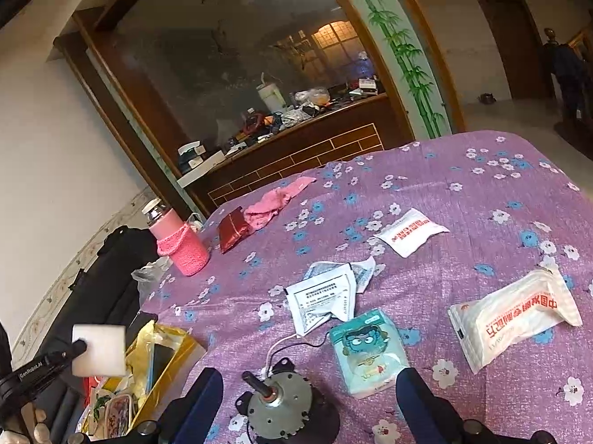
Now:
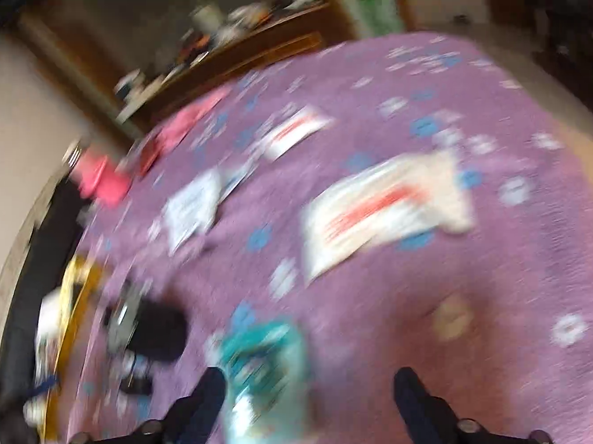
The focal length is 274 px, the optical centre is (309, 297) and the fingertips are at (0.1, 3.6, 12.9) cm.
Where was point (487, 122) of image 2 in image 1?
[571, 229]
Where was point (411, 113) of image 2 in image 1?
[514, 224]
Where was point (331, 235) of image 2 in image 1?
[491, 333]
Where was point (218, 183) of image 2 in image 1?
[352, 278]
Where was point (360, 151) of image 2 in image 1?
[483, 259]
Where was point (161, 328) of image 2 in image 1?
[320, 418]
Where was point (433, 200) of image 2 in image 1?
[552, 303]
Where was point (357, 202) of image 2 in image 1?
[508, 308]
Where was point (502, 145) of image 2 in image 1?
[585, 250]
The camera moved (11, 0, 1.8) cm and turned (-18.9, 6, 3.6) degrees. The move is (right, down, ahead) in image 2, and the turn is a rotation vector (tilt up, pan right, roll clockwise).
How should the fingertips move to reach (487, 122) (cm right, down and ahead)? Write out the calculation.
Match in image 1: (571, 229)
Lens distortion: too large to triangulate
Depth by eye: about 17.1 cm
Right of the camera: about 16.3 cm
Down from the camera: about -16.0 cm
Offset = (right, down, depth) - fingertips = (16.3, -16.0, 17.1) - (0.1, 3.6, 12.9) = (16.2, -19.6, 4.2) cm
Between the fingers? no
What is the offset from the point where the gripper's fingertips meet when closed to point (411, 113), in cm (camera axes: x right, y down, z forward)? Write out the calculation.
Match in image 1: (514, 224)
Lens distortion: too large to triangulate
Depth by eye: about 21.0 cm
Right of the camera: about 10.0 cm
Down from the camera: about -18.0 cm
Offset = (right, down, depth) - fingertips = (10.0, -18.0, 21.0) - (0.1, 3.6, 12.9) = (9.9, -21.6, 8.1) cm
Between the fingers? no
